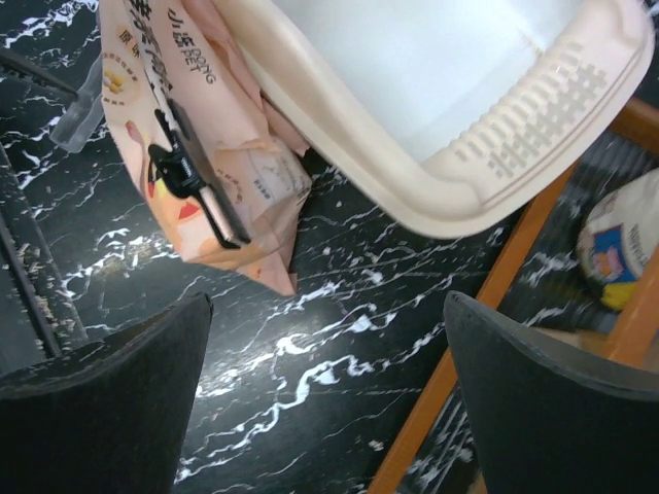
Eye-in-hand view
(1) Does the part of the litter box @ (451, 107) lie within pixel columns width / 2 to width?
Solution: Yes.
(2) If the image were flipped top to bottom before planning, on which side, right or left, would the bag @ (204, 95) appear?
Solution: Left.
